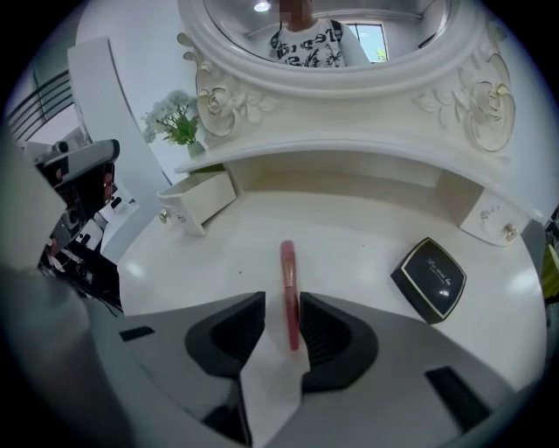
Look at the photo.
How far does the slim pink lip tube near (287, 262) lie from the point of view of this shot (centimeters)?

~13.2 cm

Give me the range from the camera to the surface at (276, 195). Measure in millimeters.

~234 mm

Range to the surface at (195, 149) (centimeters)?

~31.3 cm

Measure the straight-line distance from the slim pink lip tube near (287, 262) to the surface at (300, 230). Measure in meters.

~0.050 m

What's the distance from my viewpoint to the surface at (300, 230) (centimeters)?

~16.6 cm

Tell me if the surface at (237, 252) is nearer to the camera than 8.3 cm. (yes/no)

No

